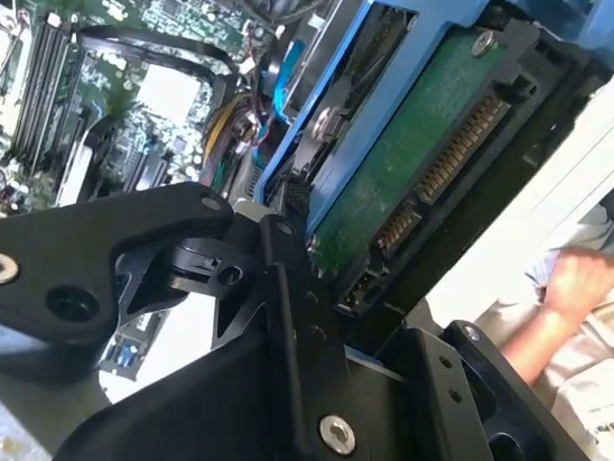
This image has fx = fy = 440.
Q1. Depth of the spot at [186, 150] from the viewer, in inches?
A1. Approximately 16.9 in

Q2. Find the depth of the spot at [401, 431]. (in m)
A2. Approximately 0.080 m

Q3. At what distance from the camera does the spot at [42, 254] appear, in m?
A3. Approximately 0.069 m

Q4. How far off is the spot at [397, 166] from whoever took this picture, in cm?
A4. Approximately 10.7 cm

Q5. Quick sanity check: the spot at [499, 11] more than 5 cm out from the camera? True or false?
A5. True

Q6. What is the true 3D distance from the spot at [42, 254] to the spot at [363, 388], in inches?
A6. Approximately 2.4 in

